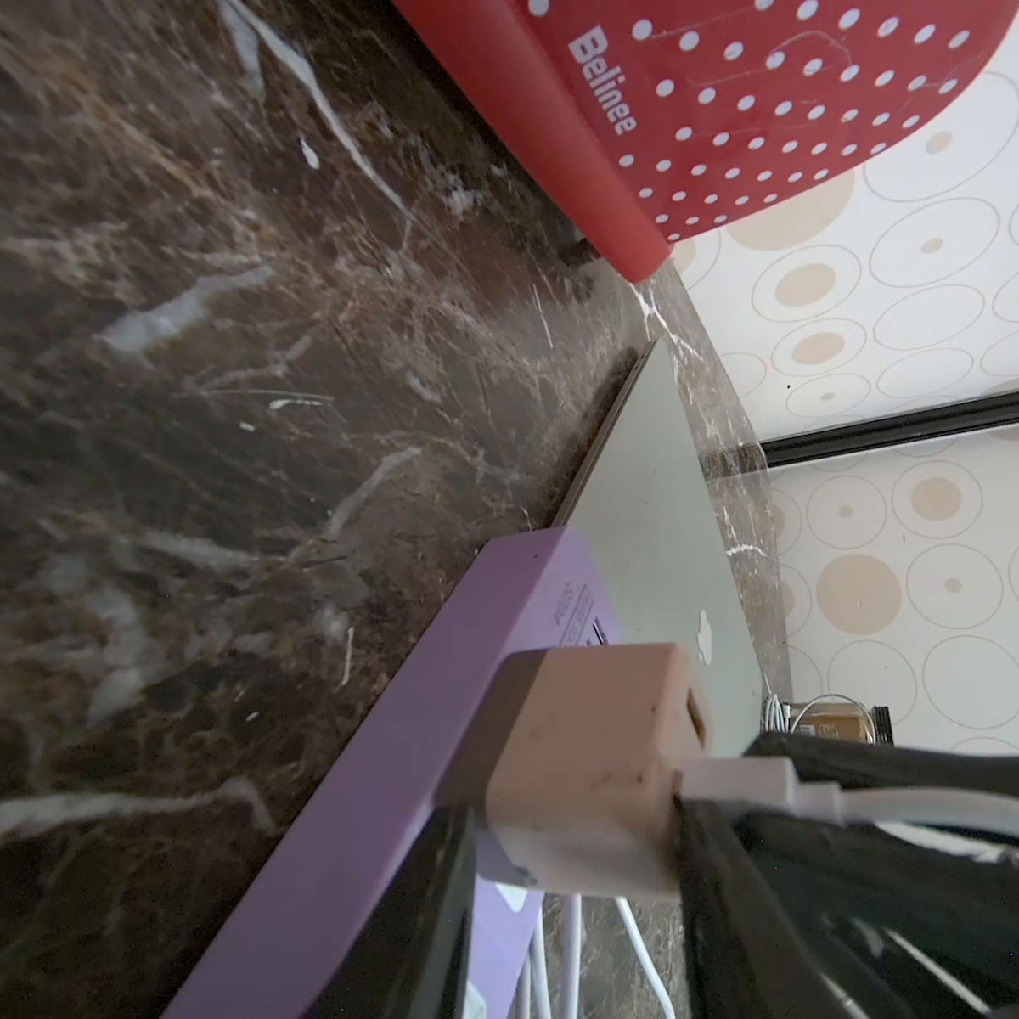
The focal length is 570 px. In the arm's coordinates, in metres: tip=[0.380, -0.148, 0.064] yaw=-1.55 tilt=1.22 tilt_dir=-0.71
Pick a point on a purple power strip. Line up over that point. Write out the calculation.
Purple power strip: pixel (404, 776)
Going straight down, the gripper lands at: (569, 832)
Gap right in the image ≈ 0.002 m
Gap up in the image ≈ 0.006 m
Image right, in the arm's axes = (cos(yaw), sin(yaw)) = (cos(-1.55), sin(-1.55)) = (0.021, -1.000)
Image up, in the arm's axes = (-sin(yaw), cos(yaw)) = (1.000, 0.021)
Move = gap right × image right + gap up × image up = 0.002 × (0.021, -1.000) + 0.006 × (1.000, 0.021) = (0.006, -0.002) m
Target = tip + move = (0.380, -0.148) + (0.006, -0.002) = (0.386, -0.150) m
Length of the move = √(0.006² + (-0.002)²) = 0.006 m
Lined up already (within 0.02 m)? 0.006 < 0.02, so yes
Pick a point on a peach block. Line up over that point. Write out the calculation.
Peach block: pixel (582, 759)
Going straight down, the gripper lands at: (569, 832)
Gap right in the image ≈ 0.005 m
Gap up in the image ≈ 0.010 m
Image right, in the arm's axes = (cos(yaw), sin(yaw)) = (cos(-1.55), sin(-1.55)) = (0.021, -1.000)
Image up, in the arm's axes = (-sin(yaw), cos(yaw)) = (1.000, 0.021)
Move = gap right × image right + gap up × image up = 0.005 × (0.021, -1.000) + 0.010 × (1.000, 0.021) = (0.010, -0.005) m
Target = tip + move = (0.380, -0.148) + (0.010, -0.005) = (0.390, -0.153) m
Length of the move = √(0.010² + (-0.005)²) = 0.011 m
Lined up already (within 0.02 m)? 0.011 < 0.02, so yes
